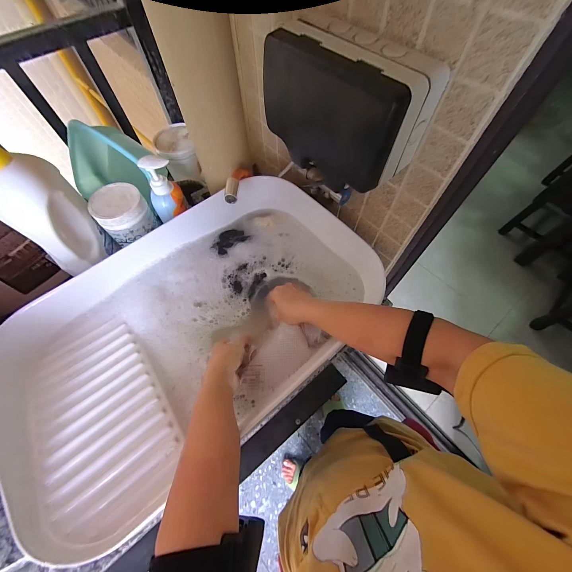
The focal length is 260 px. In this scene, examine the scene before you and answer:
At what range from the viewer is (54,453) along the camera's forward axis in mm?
351

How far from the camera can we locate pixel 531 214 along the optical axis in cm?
177.6

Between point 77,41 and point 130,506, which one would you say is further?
point 77,41

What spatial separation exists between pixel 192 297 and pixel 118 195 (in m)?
0.250

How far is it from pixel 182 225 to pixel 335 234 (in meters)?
0.312

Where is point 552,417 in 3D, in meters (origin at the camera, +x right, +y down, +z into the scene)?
(0.199, 0.098, 0.194)

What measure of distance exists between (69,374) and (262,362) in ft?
1.032

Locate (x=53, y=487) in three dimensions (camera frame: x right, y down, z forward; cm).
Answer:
(-29.3, 25.5, 32.8)

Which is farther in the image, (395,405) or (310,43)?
(395,405)

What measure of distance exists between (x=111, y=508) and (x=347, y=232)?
1.721ft

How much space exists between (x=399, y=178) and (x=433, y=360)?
0.884 ft

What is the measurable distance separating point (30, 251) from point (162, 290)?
292 mm

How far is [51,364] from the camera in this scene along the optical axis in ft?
1.445

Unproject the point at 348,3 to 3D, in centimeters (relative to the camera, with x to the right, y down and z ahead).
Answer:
(7.4, -33.5, 30.8)

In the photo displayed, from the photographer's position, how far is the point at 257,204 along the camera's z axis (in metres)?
0.571

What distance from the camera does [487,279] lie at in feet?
5.239

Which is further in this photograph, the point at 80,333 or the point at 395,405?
the point at 395,405

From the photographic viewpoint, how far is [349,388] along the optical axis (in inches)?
52.79

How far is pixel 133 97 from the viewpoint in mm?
1210

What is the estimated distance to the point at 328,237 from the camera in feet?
1.747

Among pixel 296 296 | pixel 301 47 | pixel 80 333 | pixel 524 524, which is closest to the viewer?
pixel 524 524

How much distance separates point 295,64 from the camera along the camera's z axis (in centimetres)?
30.3

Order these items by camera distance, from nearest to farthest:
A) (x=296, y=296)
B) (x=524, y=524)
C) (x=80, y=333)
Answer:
(x=524, y=524) < (x=296, y=296) < (x=80, y=333)
